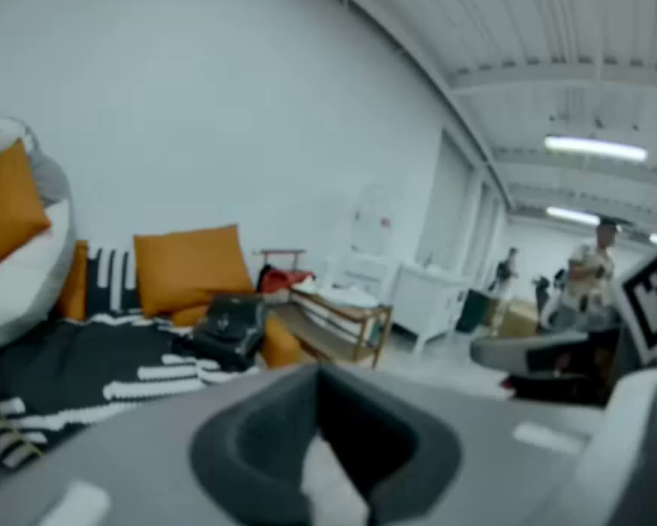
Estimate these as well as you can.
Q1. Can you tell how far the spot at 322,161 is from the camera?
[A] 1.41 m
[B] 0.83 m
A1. [A]

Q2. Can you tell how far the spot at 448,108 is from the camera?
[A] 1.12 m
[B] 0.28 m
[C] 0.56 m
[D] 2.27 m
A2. [D]

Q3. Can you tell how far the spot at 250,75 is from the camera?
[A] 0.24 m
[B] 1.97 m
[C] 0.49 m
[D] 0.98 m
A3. [D]

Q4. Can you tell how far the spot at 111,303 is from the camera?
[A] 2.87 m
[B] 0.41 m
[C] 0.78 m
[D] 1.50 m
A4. [C]

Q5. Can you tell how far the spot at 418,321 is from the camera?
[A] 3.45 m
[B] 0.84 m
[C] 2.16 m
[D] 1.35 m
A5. [C]

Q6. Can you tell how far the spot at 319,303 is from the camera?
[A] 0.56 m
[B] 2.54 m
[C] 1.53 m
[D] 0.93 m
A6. [D]

